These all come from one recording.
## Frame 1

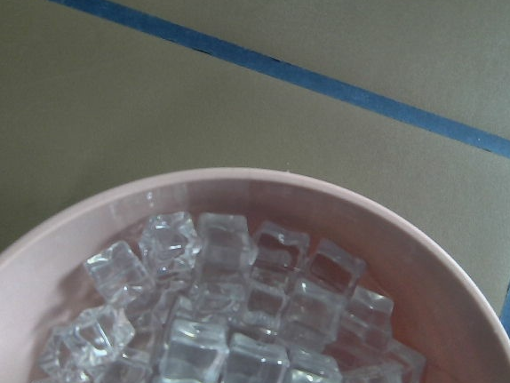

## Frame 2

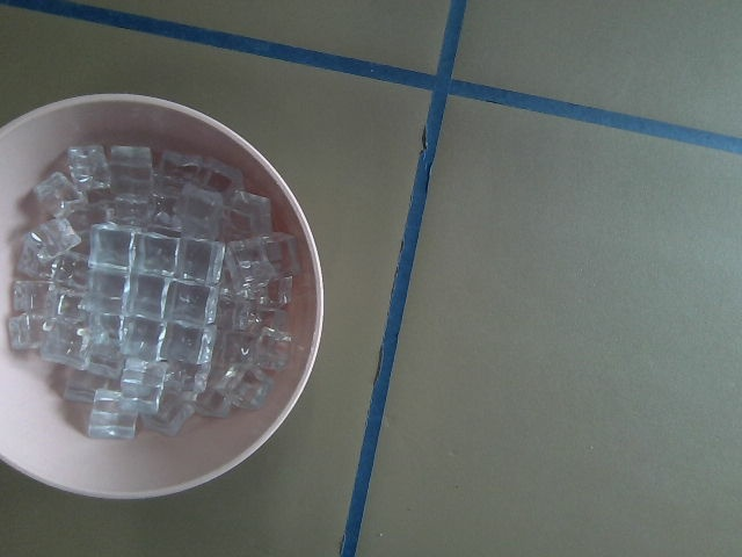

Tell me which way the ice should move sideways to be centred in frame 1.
Right
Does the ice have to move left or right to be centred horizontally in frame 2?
Right
